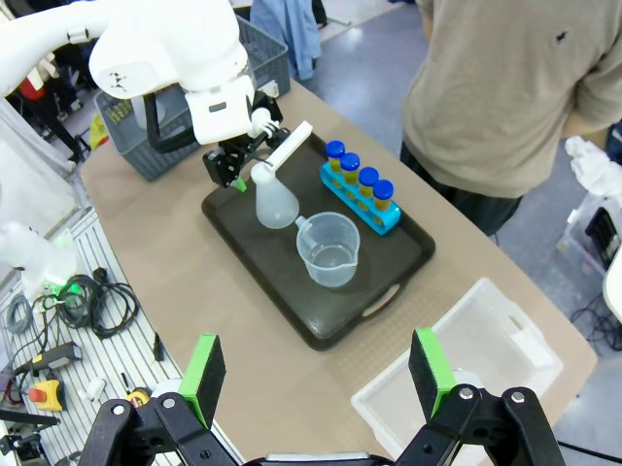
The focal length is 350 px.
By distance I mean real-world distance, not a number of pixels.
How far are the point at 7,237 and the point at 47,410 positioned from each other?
453 millimetres

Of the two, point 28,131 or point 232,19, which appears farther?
point 28,131

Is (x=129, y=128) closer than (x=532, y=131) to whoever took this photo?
No

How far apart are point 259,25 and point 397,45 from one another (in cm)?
109.9

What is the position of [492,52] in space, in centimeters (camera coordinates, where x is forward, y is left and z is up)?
(45.1, -28.4, 29.3)

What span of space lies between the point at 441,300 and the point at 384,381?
177 millimetres

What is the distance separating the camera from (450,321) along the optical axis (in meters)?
0.554

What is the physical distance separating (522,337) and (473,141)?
1.207 ft

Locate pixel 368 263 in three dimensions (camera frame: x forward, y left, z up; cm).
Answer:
(62.6, -10.2, -4.4)

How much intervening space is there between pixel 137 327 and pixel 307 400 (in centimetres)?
47.6

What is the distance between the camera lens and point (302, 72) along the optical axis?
74.11 inches

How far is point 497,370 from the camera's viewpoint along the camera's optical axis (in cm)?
51.8

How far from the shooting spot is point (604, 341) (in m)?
1.236

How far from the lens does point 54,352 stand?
71.3 centimetres

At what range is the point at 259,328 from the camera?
60.5cm

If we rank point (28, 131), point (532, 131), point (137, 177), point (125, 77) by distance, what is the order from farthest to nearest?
point (28, 131) → point (137, 177) → point (532, 131) → point (125, 77)

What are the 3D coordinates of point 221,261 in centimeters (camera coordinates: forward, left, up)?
(66.7, 17.5, -4.4)

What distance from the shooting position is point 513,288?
22.61 inches

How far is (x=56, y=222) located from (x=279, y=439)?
1.992m

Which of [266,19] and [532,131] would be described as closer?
[532,131]

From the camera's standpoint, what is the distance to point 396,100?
200.0 cm

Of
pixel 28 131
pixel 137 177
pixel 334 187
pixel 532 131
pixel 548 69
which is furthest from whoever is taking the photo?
pixel 28 131

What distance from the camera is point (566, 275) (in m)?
1.406
